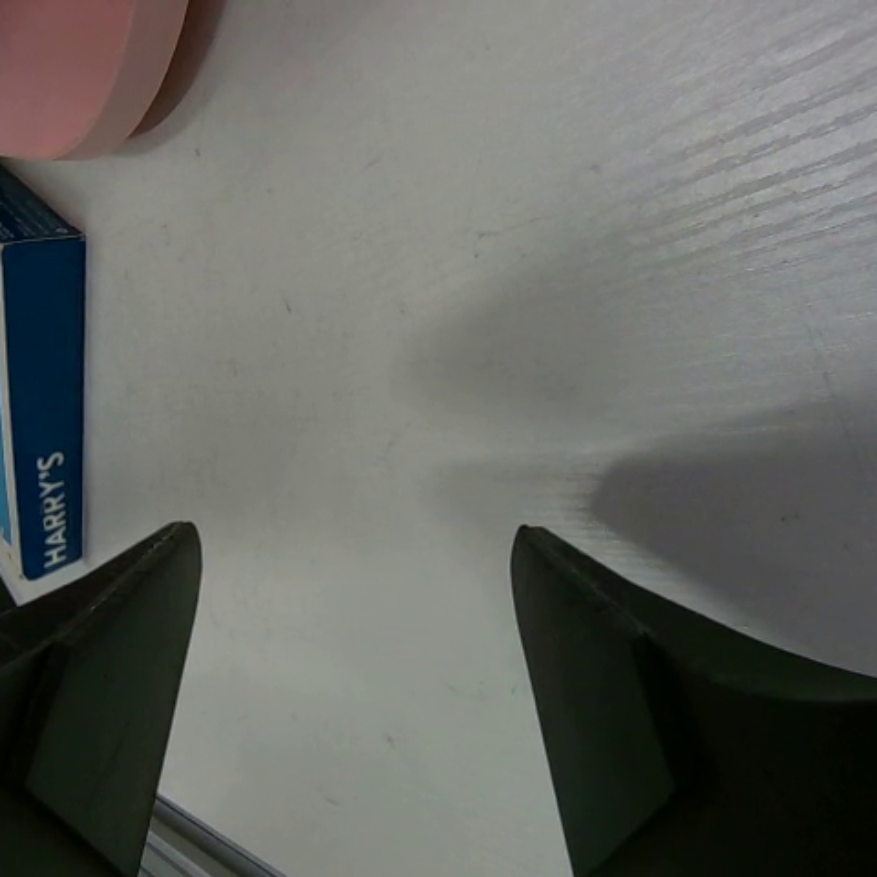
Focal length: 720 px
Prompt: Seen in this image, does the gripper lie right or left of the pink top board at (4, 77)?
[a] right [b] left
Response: [a]

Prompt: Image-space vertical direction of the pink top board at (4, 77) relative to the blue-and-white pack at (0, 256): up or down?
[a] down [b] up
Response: [b]

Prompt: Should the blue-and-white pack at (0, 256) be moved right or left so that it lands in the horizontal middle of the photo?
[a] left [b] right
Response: [b]

